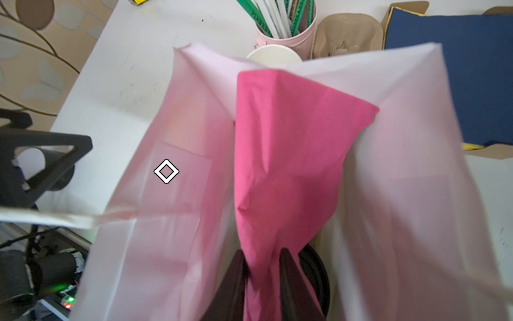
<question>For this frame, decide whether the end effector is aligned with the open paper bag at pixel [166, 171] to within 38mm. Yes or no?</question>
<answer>No</answer>
